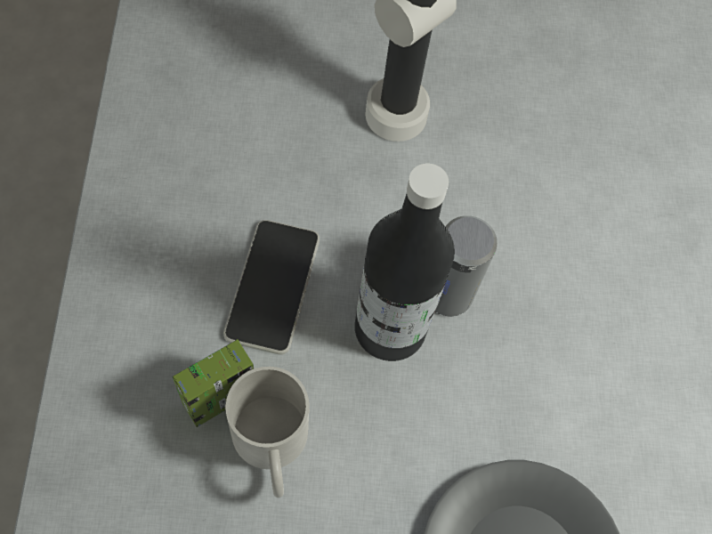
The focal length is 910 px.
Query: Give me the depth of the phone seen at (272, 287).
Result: Approximately 0.955 m
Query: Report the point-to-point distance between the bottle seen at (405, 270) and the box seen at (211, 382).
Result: Approximately 0.212 m
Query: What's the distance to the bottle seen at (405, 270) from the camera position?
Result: Approximately 0.756 m
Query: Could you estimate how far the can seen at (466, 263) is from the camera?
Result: Approximately 0.844 m
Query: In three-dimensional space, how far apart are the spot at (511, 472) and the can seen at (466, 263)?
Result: Approximately 0.211 m
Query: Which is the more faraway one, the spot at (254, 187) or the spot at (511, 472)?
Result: The spot at (254, 187)
